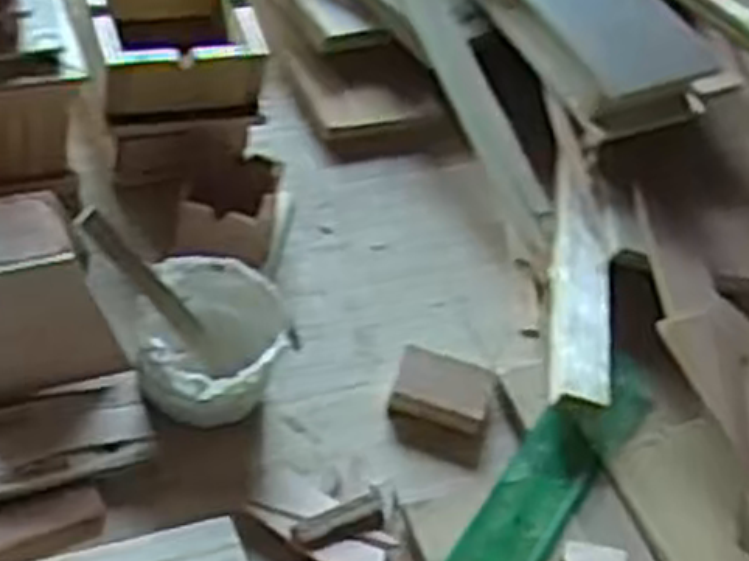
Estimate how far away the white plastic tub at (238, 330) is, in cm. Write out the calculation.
Edge pixels: (214, 256), (214, 427)
Actual size ~ 10.5 cm
Apparent size = 427 - 256 = 171 px
Focal length ~ 1220 px
Depth = focal length * actual size / apparent size = 1220 * 10.5 / 171 = 74.9 cm
